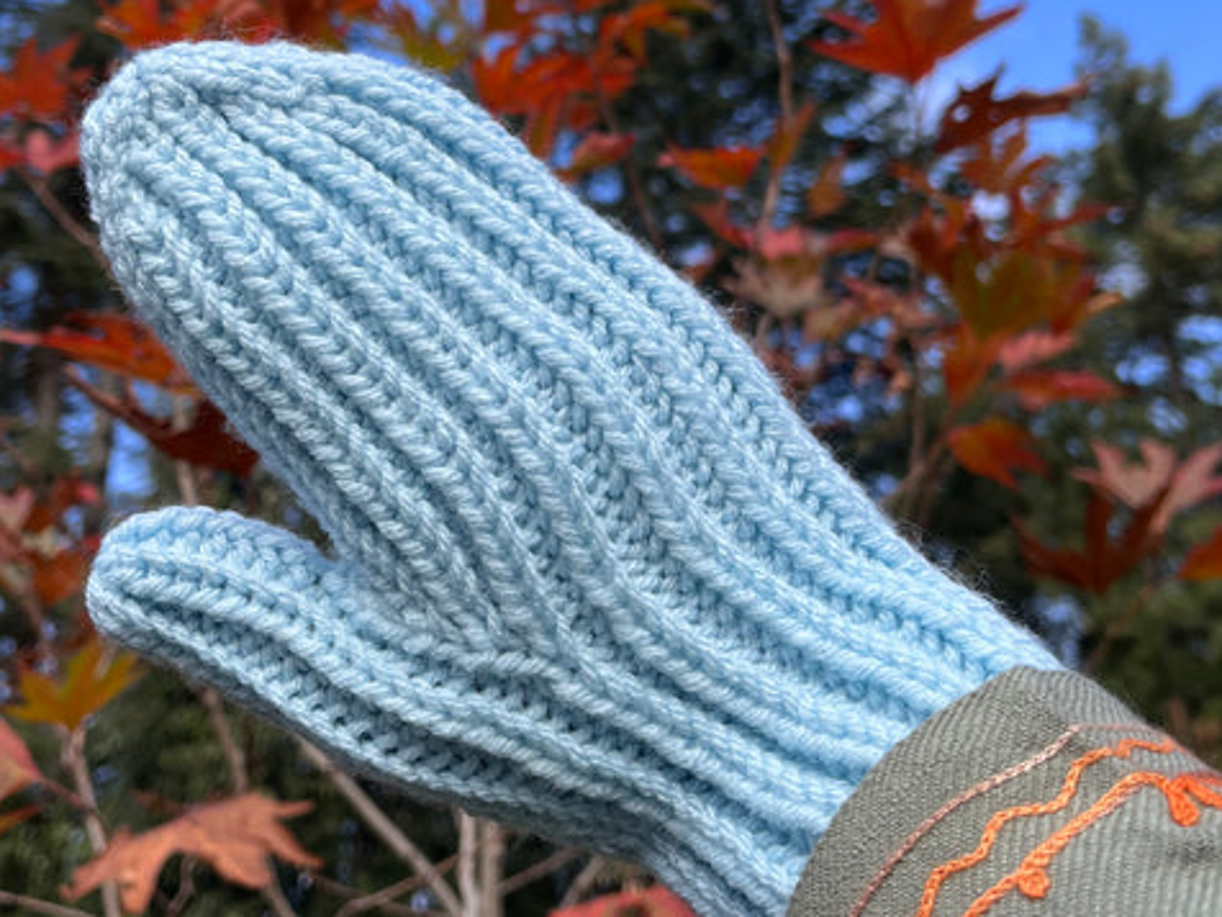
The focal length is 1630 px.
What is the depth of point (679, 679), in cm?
40.7
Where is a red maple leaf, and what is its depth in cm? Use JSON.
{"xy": [917, 14], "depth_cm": 64.1}
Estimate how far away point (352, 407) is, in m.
0.41
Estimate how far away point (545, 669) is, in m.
0.41
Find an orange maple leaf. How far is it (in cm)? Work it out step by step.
Pixel: (198, 838)
Edge pixels: (68, 884), (309, 810)
Apparent span = sqrt((309 - 68)^2 + (884 - 810)^2) = 252 px
True span: about 9.3 cm
Distance from the camera = focal length * true span / apparent span = 1630 * 9.3 / 252 = 60.2 cm
